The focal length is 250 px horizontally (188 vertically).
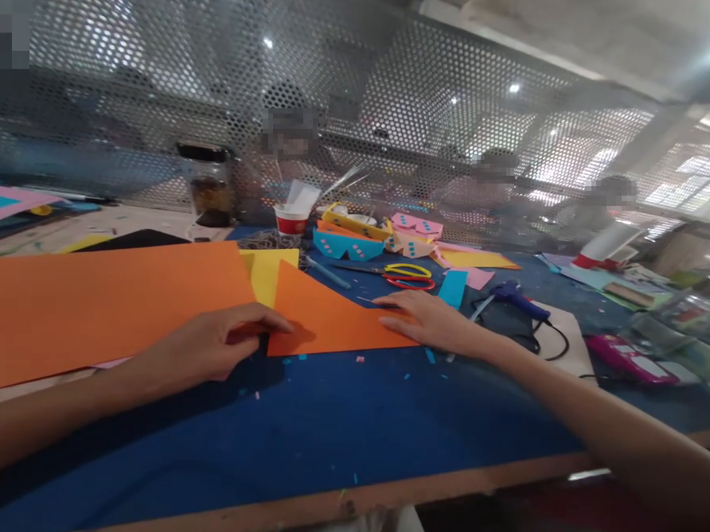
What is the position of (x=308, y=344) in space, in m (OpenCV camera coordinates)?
(-0.054, 0.122, 0.303)

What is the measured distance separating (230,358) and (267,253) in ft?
0.804

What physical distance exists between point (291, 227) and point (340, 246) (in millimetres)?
118

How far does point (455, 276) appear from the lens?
1.699 ft

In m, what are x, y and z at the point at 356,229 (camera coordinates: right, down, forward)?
(0.006, -0.102, 0.523)

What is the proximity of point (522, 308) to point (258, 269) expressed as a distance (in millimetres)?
467

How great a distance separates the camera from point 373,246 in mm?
503

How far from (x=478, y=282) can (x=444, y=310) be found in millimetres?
262

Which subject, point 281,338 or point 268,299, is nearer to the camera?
point 281,338

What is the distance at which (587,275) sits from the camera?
66.1 centimetres

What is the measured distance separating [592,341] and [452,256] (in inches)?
13.32

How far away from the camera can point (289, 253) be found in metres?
0.449

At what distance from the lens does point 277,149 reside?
92.9 cm

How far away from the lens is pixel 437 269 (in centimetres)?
53.8

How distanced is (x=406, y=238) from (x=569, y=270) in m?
0.532

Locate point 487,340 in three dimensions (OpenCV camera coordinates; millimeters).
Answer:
(146, 109, 260)

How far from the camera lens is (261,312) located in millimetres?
270

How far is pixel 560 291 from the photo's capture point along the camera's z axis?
0.546 meters

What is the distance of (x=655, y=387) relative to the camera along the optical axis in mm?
294
